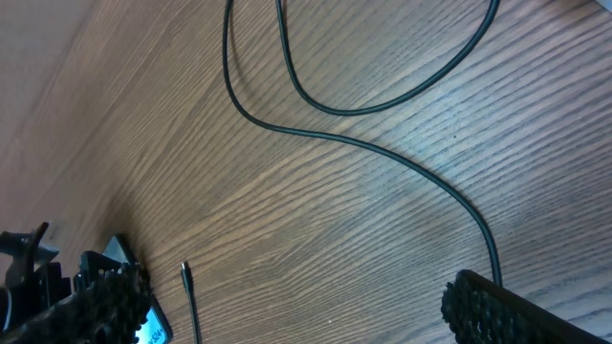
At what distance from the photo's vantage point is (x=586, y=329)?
0.17m

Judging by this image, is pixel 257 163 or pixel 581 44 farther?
pixel 257 163

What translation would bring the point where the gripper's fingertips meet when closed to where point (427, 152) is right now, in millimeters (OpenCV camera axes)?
(88, -48, 122)

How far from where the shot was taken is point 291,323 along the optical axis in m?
0.28

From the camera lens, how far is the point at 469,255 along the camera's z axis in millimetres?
204

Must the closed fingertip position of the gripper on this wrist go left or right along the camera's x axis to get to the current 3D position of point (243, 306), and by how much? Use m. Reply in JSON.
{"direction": "left", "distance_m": 0.059}

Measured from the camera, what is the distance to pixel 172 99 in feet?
1.17

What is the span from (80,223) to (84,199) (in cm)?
4.0

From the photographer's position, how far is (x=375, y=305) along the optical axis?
23.7cm

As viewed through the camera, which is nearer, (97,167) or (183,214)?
(183,214)

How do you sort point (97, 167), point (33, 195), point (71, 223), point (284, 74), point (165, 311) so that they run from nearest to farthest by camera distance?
1. point (284, 74)
2. point (165, 311)
3. point (97, 167)
4. point (71, 223)
5. point (33, 195)

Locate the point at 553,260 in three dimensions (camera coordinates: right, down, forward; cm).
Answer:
(14.8, 5.3, 18.2)

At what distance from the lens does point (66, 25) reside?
45.9 centimetres

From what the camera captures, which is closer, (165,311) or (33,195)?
(165,311)

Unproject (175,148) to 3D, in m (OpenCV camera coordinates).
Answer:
(-0.147, -0.025, 0.355)

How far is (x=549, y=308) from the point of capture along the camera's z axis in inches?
7.19

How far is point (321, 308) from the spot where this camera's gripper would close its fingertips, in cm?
18.5

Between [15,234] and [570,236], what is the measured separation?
1.686 ft

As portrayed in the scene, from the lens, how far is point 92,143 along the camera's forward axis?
17.80 inches

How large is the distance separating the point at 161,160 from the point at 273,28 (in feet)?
0.67

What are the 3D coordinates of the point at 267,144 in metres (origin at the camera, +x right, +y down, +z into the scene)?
(-0.033, -0.024, 0.288)

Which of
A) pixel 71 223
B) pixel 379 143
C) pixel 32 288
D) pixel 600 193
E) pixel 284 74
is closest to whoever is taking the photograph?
pixel 600 193

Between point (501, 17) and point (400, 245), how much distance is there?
164 millimetres

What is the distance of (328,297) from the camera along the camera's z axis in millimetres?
257

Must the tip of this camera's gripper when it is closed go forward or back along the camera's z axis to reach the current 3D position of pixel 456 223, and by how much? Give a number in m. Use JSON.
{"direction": "forward", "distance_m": 0.113}

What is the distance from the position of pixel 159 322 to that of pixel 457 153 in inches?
14.47

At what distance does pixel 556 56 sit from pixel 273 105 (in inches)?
8.02
